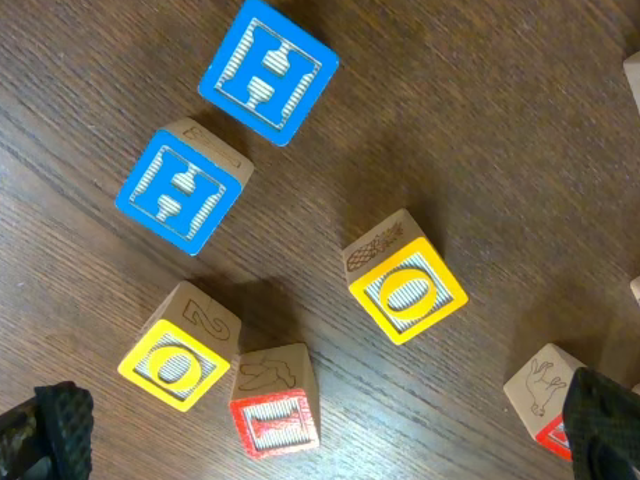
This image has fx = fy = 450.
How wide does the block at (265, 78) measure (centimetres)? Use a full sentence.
The breadth of the block at (265, 78) is about 3.0 centimeters.
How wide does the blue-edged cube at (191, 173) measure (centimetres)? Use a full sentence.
The breadth of the blue-edged cube at (191, 173) is about 3.0 centimeters.
